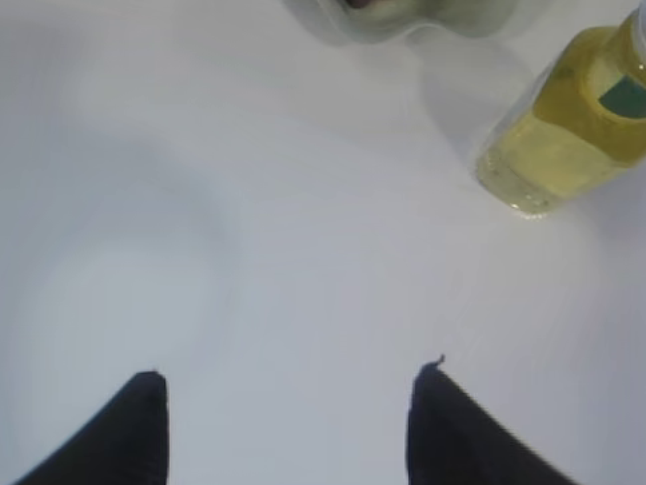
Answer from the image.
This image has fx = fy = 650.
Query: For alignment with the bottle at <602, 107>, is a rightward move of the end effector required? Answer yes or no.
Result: Yes.
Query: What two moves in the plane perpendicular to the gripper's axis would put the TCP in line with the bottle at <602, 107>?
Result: The sideways and vertical offset from the gripper's axis to the bottle at <602, 107> is 13.9 centimeters right and 2.4 centimeters up.
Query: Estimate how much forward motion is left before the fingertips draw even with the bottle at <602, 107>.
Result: Moving straight along its axis, the tool tip reaches the level of the bottle at <602, 107> after 18.9 centimeters.
